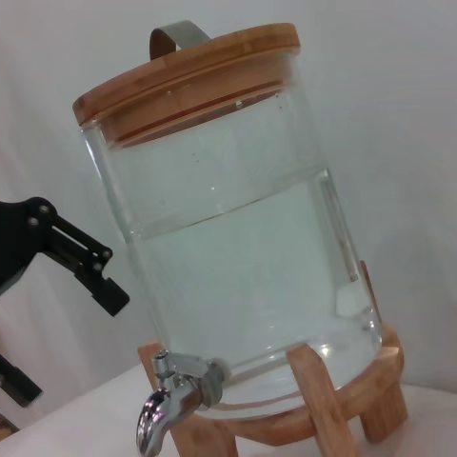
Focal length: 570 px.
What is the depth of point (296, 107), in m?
0.37
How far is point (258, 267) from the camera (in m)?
0.36
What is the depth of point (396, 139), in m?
0.48
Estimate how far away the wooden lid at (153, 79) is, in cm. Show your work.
True size ≈ 14.7 cm
Edges: (73, 107), (295, 31)
Apparent size = √((295 - 73)² + (107 - 31)²) = 235 px
Depth = focal length × true size / apparent size = 570 × 14.7 / 235 = 35.7 cm
